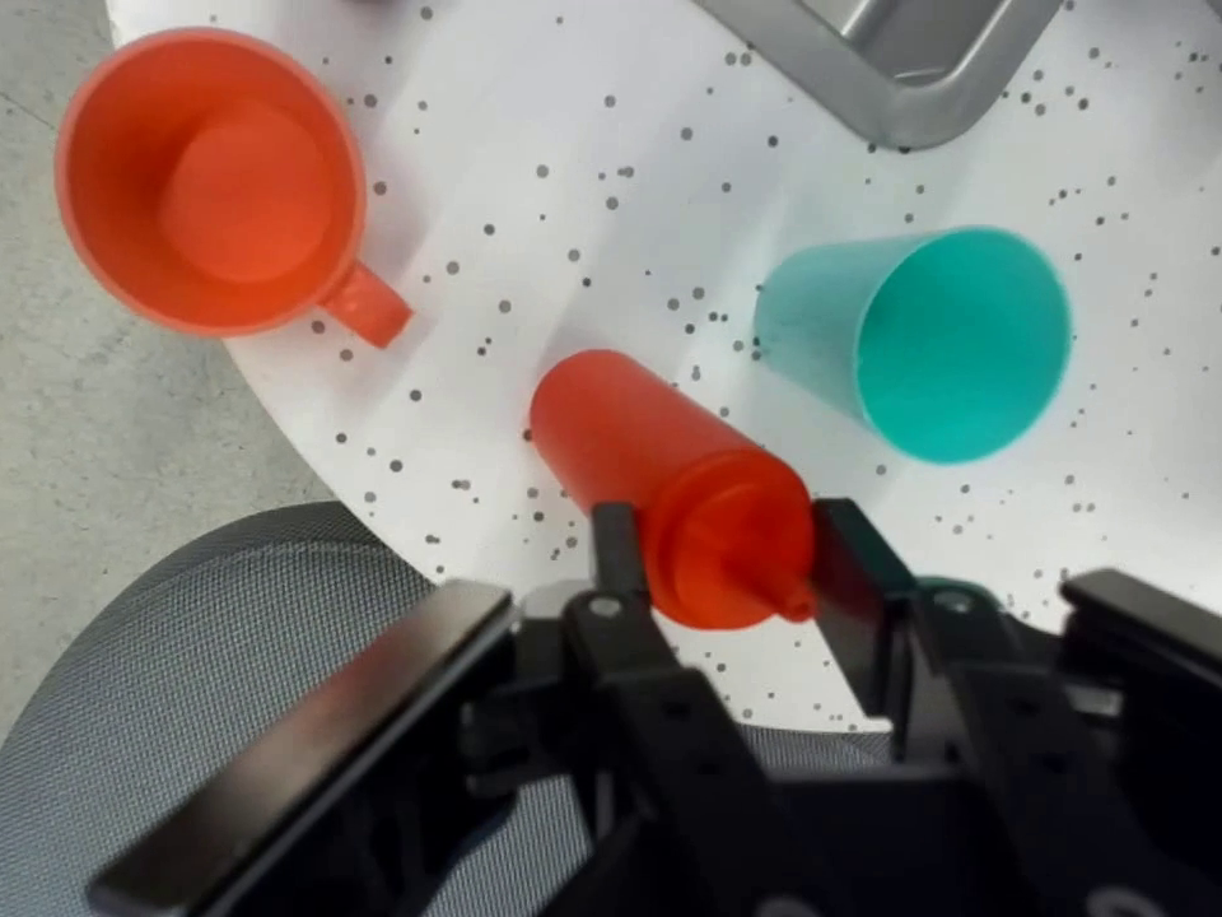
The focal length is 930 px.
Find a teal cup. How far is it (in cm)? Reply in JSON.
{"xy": [959, 343], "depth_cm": 20.3}
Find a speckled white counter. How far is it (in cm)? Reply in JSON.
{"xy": [475, 433], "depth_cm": 24.4}
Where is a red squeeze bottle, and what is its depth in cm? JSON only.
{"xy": [643, 433], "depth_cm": 18.2}
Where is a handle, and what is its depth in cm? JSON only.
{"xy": [367, 308], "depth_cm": 20.1}
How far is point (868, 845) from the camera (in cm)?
8.4
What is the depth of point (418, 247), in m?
0.229
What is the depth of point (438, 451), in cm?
24.3
